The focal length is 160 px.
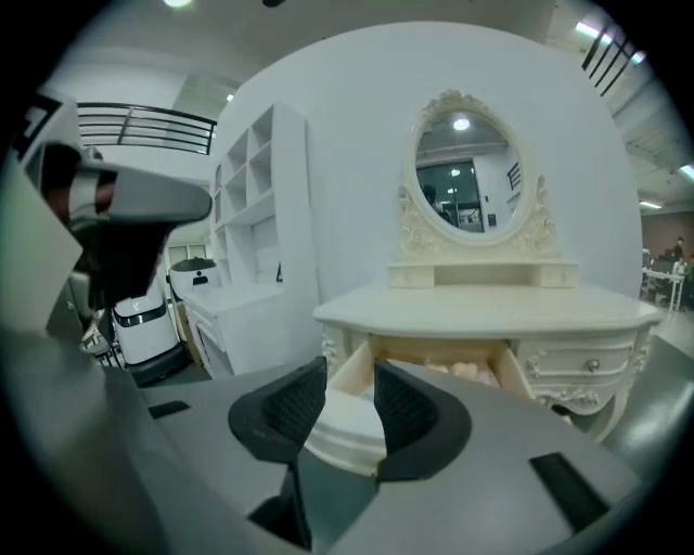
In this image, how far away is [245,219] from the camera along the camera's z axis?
106.8cm

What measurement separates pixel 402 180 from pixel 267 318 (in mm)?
866

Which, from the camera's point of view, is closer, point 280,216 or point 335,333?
point 335,333

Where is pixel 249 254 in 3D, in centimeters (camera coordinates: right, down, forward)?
(-84.9, -21.4, 126.4)

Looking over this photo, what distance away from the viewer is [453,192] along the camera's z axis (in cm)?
56.4

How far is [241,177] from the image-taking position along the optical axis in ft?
3.169

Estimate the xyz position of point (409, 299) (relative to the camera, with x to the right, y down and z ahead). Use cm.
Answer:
(16.9, 5.8, 44.9)

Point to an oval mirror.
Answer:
(468, 184)

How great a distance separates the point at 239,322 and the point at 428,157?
3.460 ft

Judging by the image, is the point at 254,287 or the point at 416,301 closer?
the point at 416,301

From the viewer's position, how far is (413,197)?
0.610 m

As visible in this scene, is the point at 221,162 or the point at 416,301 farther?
the point at 221,162

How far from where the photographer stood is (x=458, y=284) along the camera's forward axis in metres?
0.540

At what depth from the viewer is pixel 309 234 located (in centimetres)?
93.6

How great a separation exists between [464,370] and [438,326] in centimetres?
12.6

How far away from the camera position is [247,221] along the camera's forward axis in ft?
3.704

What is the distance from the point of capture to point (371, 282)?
811 millimetres

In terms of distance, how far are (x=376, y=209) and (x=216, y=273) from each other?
1766 millimetres
